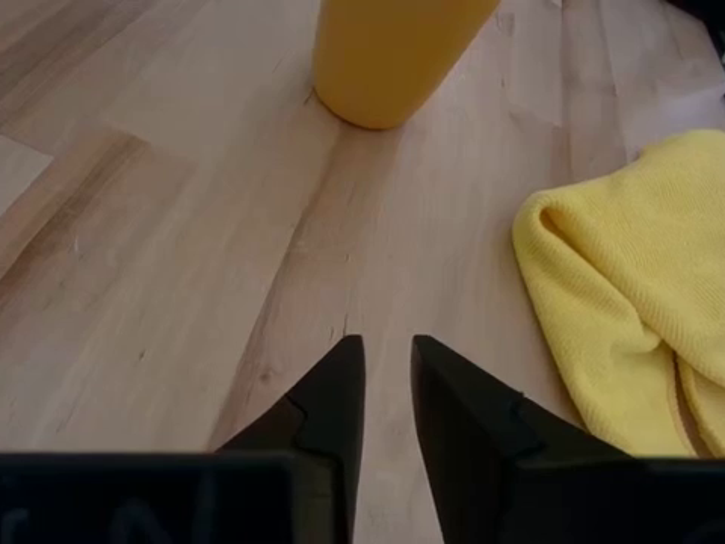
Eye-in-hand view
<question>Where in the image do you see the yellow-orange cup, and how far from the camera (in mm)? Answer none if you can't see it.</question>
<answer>column 388, row 55, 216 millimeters</answer>
